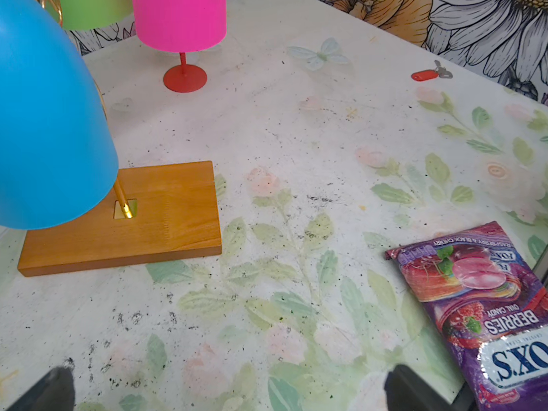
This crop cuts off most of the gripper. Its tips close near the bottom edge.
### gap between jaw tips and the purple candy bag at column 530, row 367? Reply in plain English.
From the fingertips, the distance to the purple candy bag comes to 33 cm.

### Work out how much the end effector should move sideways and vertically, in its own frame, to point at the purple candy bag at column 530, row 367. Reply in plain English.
The alignment correction needed for the purple candy bag at column 530, row 367 in the end effector's frame is 25 cm right and 16 cm down.

